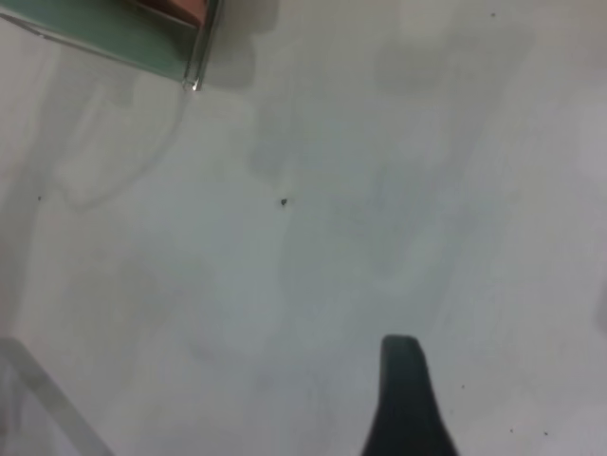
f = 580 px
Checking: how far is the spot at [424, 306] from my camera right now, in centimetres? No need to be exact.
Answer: Around 28 cm.
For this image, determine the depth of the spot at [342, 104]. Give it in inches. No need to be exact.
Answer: Around 13 in.
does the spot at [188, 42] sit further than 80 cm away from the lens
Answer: No.
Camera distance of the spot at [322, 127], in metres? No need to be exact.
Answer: Around 0.33 m.
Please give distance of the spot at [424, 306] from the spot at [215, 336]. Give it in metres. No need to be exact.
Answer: Around 0.15 m.
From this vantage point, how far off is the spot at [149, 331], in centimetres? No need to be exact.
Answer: Around 42 cm.
